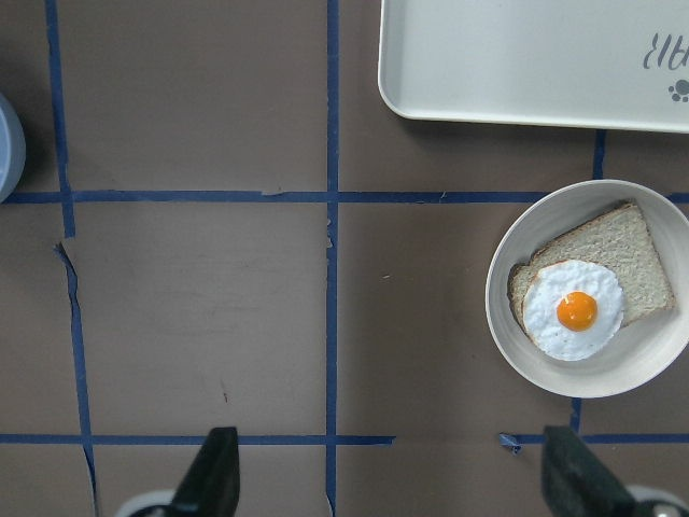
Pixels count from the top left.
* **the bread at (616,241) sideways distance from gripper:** Right by 22 cm
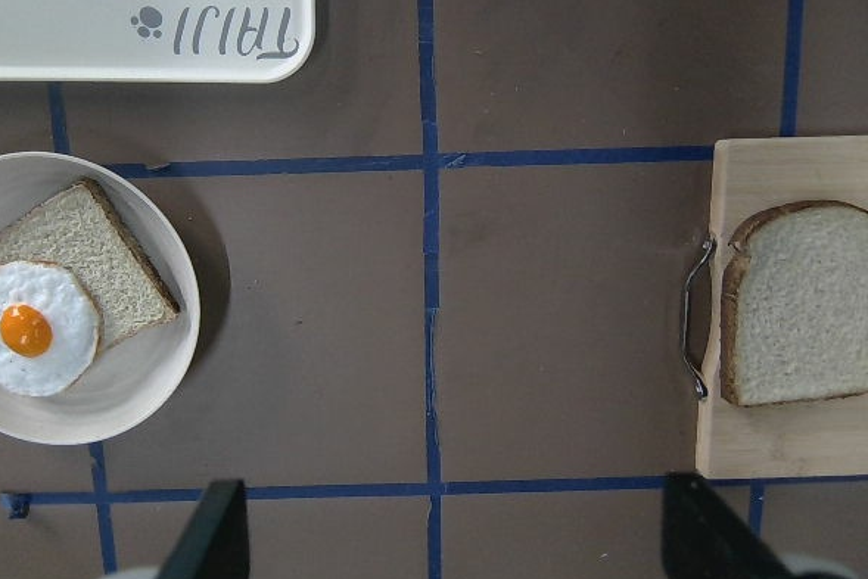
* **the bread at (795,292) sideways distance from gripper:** Right by 25 cm
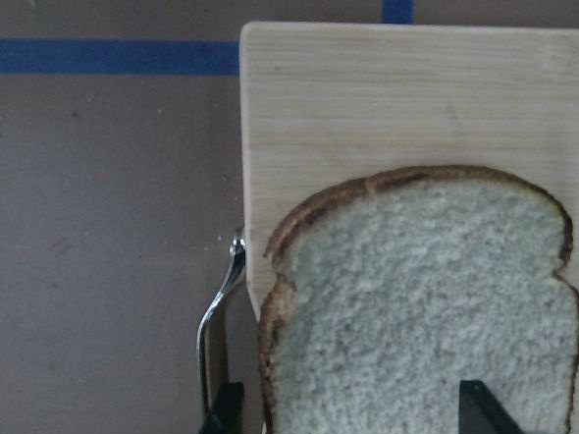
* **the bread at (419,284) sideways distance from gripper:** Right by 2 cm
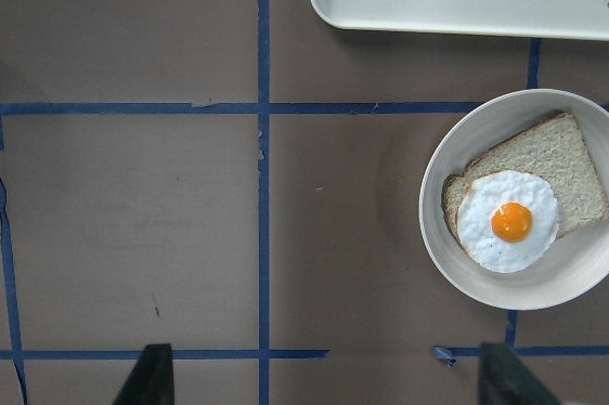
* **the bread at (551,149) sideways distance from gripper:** Right by 22 cm
